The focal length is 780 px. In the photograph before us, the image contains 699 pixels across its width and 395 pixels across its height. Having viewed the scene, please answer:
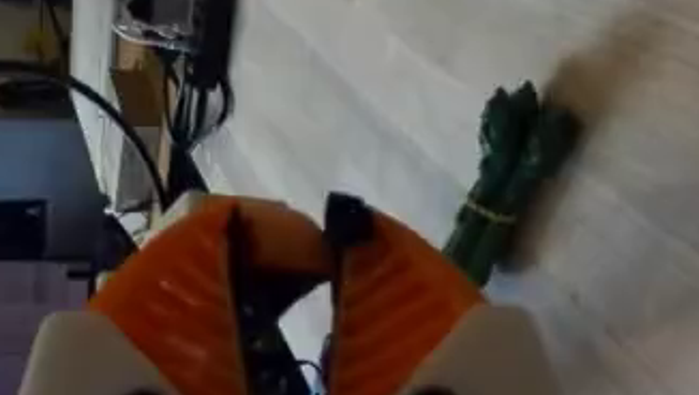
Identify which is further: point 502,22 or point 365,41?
point 365,41

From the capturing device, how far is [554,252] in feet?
1.112

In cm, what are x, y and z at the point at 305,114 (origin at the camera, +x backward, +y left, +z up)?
(-58.0, 3.3, 6.1)

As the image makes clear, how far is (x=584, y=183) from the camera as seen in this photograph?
12.75 inches

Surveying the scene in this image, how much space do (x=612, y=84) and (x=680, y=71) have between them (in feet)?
0.100

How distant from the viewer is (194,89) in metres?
0.779

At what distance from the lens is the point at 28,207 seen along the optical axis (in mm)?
1786

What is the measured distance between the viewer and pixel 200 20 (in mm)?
750

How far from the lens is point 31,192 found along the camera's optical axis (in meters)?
2.957

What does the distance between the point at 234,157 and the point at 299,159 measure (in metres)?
0.156

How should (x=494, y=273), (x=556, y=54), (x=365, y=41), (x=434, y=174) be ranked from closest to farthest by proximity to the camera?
(x=556, y=54)
(x=494, y=273)
(x=434, y=174)
(x=365, y=41)

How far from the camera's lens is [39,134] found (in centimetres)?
289.6

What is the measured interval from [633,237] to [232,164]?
0.486 meters

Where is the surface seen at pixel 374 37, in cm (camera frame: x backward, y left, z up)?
(-48.3, -1.4, 9.7)

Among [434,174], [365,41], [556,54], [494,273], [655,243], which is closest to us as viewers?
[655,243]

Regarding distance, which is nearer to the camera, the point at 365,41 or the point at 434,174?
the point at 434,174

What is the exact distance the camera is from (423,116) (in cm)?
43.1

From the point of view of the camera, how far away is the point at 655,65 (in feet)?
0.959

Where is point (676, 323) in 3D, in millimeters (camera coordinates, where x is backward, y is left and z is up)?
(-283, -112, -43)

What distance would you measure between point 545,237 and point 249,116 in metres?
0.398

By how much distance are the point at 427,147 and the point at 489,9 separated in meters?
0.083

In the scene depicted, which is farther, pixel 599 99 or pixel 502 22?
pixel 502 22

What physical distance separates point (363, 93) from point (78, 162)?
2.718 m
